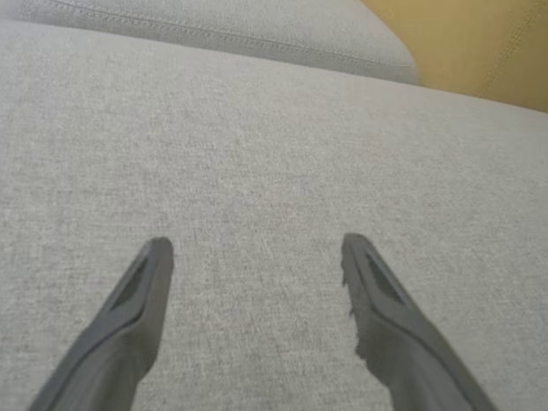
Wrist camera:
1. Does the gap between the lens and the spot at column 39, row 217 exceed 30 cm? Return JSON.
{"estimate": false}
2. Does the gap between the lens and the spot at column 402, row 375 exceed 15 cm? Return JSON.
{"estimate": false}
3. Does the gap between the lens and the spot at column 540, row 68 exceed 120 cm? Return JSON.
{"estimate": false}
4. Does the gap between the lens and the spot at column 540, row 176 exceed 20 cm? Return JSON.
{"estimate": true}
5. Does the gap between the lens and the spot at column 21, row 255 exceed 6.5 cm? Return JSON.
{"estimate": true}
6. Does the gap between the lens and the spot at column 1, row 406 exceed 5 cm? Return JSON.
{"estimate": true}
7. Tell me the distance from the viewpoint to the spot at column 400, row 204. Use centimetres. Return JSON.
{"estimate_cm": 22.3}
